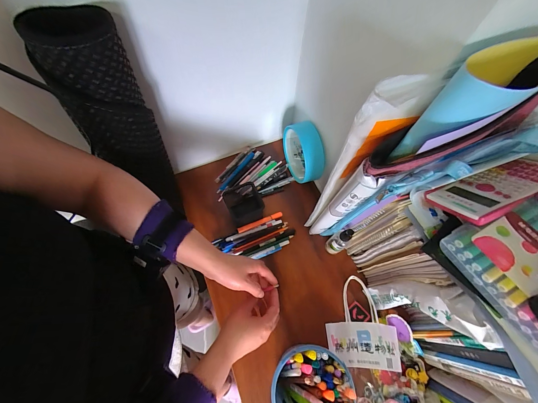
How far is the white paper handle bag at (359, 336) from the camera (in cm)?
51.1
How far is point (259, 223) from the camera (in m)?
0.600
